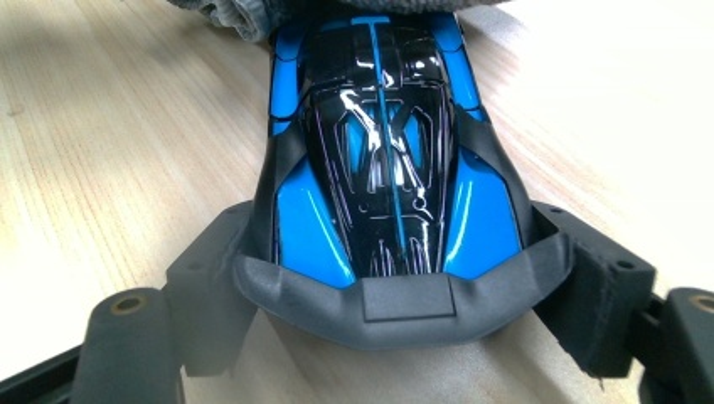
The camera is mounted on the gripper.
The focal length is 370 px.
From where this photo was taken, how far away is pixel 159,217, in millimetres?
Estimated at 115 millimetres.

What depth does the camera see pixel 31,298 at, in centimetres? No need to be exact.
10 centimetres from the camera.

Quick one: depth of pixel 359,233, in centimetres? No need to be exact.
It's roughly 8 centimetres from the lens.

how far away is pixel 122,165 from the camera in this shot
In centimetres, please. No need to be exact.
About 13 centimetres from the camera.

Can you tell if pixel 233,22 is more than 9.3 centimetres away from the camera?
Yes

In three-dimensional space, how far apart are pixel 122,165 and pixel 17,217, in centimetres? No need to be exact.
About 3 centimetres apart.

